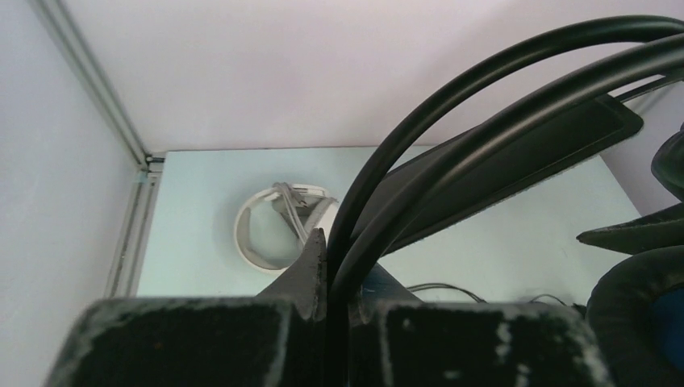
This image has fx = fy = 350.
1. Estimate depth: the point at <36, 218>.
0.49 m
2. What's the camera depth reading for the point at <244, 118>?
0.75 m
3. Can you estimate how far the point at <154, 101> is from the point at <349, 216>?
0.72 m
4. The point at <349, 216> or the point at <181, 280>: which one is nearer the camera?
the point at <349, 216>
